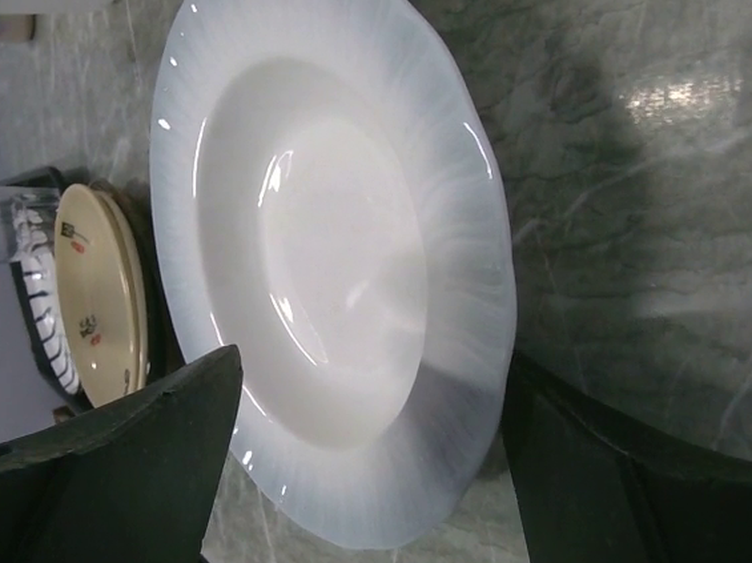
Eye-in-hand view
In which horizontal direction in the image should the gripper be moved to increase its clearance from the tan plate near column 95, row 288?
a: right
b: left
a
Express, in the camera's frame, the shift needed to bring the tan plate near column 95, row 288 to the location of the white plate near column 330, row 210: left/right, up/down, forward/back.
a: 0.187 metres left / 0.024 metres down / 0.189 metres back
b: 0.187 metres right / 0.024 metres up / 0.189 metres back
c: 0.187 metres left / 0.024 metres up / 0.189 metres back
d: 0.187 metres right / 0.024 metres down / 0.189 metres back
b
